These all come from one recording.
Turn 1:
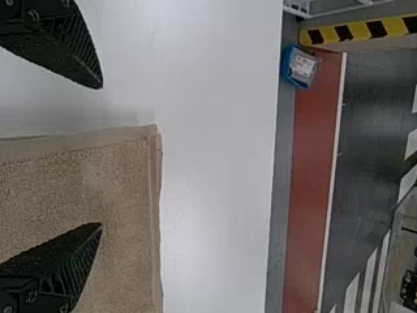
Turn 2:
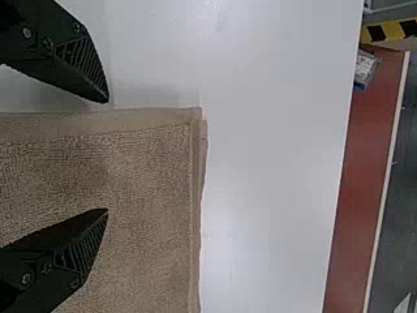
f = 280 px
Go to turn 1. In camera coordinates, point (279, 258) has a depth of 93.2 inches.
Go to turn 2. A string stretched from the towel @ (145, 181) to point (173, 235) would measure 2.3 inches.
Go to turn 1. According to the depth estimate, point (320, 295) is 127.3 inches from the camera.
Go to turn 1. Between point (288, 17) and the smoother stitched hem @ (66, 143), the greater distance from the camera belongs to point (288, 17).
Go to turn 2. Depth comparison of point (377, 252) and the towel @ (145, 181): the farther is point (377, 252).
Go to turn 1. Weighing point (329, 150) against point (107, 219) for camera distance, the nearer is point (107, 219).
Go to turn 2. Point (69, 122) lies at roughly 7.3 inches from the camera.
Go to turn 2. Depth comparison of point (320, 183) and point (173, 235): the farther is point (320, 183).
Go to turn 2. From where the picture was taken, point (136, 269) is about 9.1 inches away.
